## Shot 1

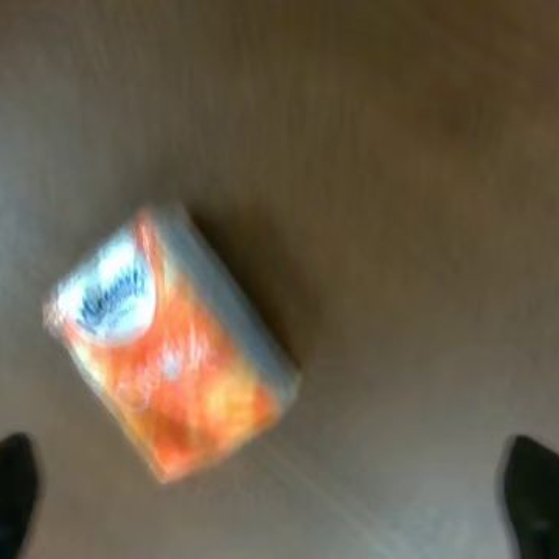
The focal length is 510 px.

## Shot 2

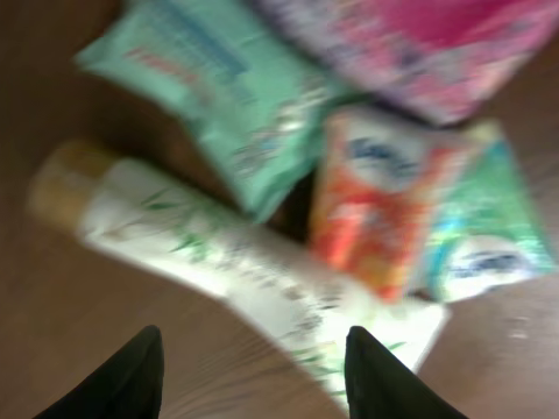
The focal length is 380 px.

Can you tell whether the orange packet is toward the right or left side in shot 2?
right
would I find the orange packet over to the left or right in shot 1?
left
